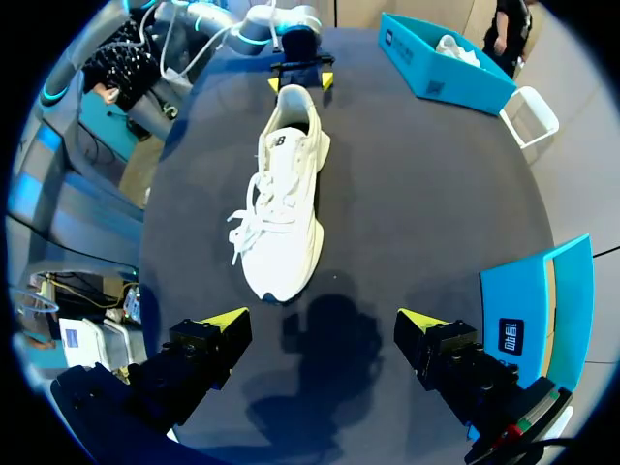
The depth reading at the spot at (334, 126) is 13 in.
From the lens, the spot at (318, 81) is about 15 in away.
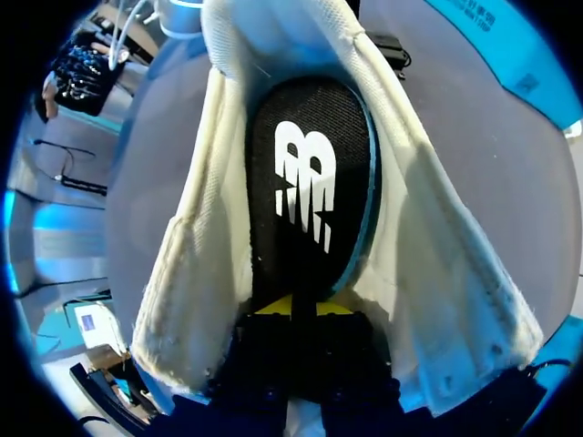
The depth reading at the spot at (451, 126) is 4 in.
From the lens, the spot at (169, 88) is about 7 in away.
